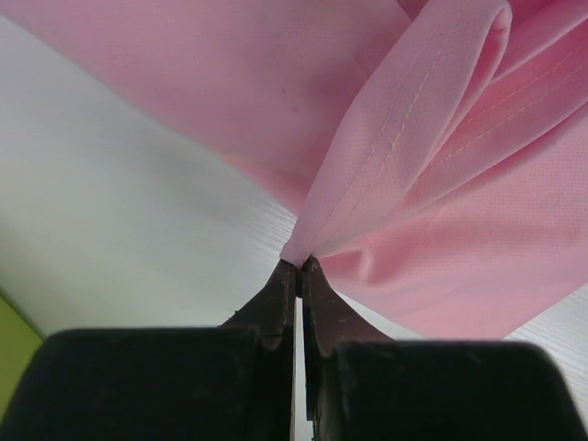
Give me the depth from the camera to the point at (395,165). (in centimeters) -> 12.9
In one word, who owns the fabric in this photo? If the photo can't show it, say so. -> Unknown
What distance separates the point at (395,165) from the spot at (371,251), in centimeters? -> 5.9
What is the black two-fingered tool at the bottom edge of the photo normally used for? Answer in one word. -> Gripping
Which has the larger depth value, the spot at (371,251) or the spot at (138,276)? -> spot at (138,276)
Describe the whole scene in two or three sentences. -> A black gripper reaches in from the bottom of the view and pinches a fold of soft pink fabric. The rest of the fabric is spread and creased over a pale, whitish surface. A strip of bright green shows at the lower left edge.
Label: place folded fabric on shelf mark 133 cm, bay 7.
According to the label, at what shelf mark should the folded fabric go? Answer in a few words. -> At 133 cm
